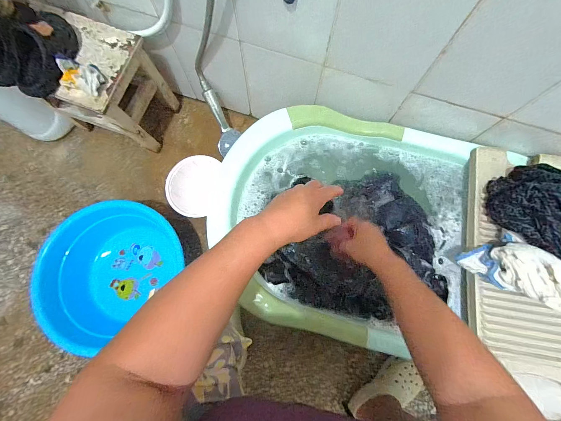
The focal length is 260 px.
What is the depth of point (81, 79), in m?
0.545
